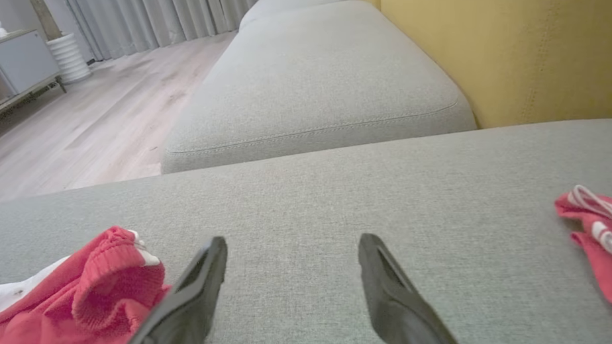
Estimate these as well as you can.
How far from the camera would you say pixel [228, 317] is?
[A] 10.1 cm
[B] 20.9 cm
[B] 20.9 cm
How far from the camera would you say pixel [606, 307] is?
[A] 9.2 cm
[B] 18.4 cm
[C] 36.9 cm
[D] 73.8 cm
[B] 18.4 cm
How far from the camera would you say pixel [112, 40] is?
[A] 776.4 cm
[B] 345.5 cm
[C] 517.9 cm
[B] 345.5 cm
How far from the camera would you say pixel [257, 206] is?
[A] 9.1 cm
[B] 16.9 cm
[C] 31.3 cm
[C] 31.3 cm
